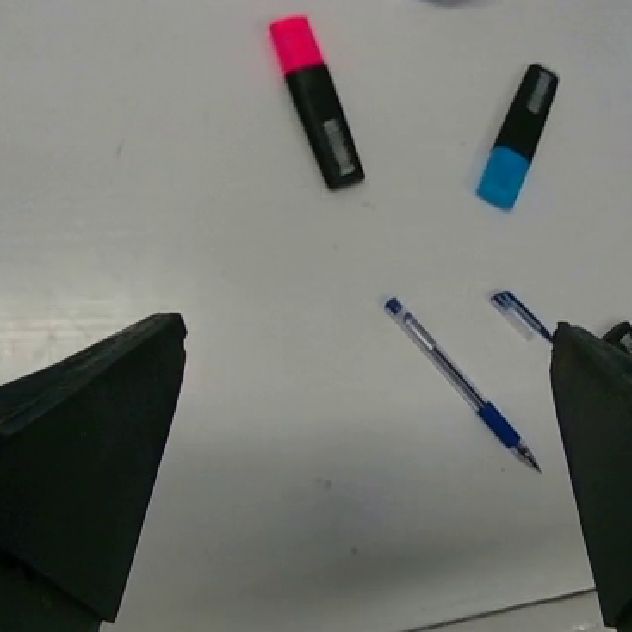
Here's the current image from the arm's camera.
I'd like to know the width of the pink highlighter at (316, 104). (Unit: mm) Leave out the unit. 25
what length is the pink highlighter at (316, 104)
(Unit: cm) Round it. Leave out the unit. 11
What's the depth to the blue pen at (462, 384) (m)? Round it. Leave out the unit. 0.40
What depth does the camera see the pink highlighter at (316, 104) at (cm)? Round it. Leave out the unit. 39
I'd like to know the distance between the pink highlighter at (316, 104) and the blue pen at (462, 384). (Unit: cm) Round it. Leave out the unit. 18
